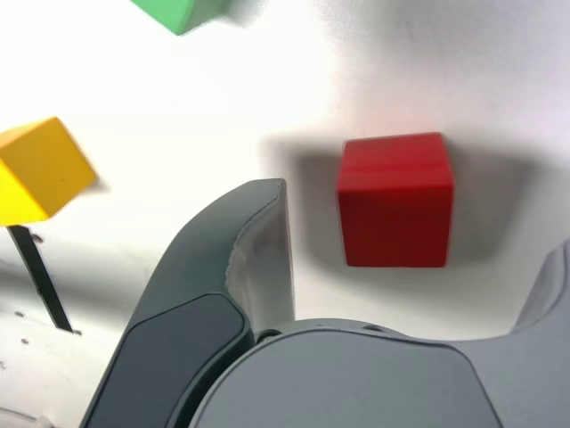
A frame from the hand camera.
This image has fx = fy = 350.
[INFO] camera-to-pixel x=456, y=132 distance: 14.3 cm
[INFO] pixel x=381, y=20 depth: 12.4 cm
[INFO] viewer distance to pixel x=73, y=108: 17.9 cm
